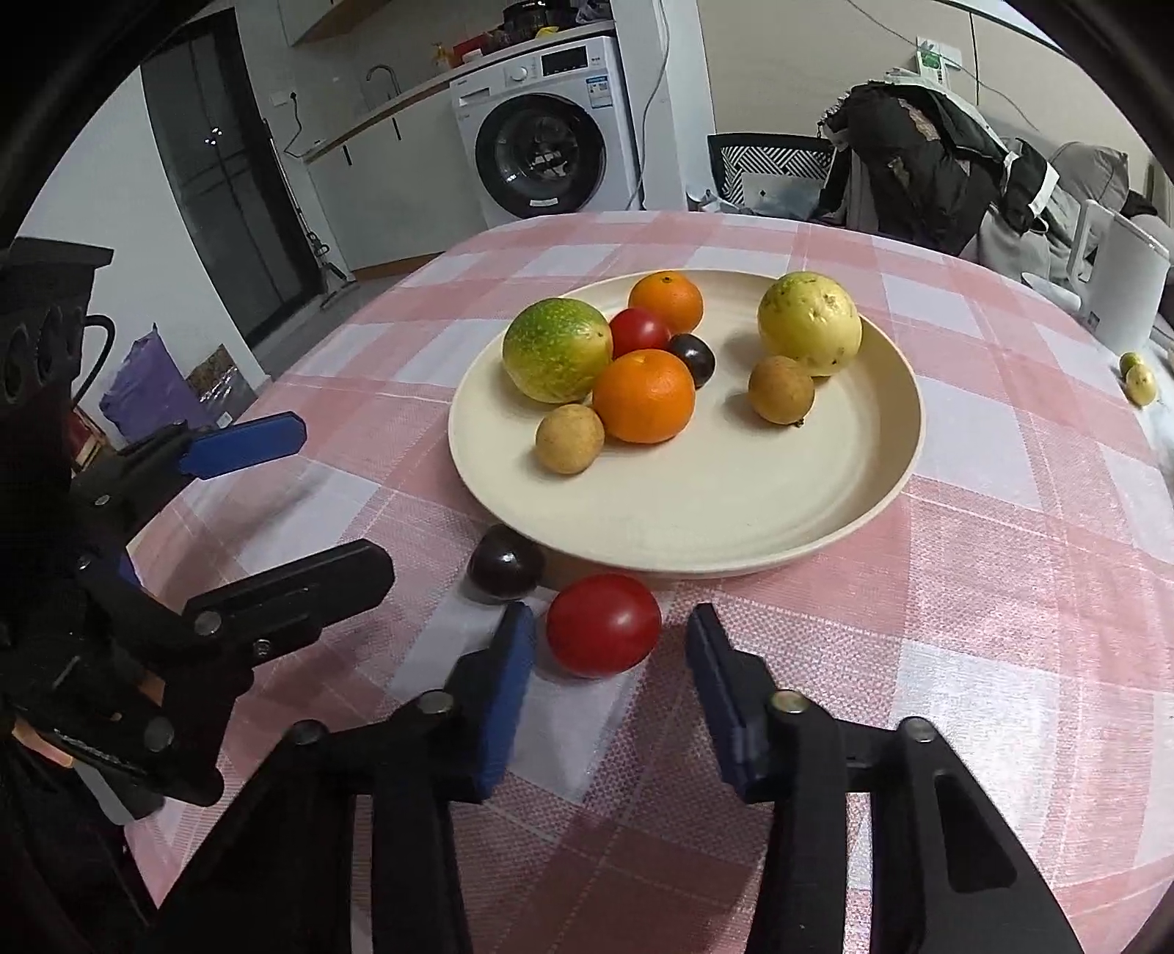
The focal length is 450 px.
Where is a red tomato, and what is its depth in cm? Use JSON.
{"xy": [604, 633], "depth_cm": 11.5}
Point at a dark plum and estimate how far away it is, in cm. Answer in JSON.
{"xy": [505, 563], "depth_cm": 13.6}
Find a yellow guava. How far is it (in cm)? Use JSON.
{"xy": [809, 323], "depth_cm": 16.2}
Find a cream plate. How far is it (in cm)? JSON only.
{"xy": [771, 514], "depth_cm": 15.2}
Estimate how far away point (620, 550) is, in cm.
15.1
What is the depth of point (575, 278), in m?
0.319
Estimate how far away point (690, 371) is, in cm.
18.7
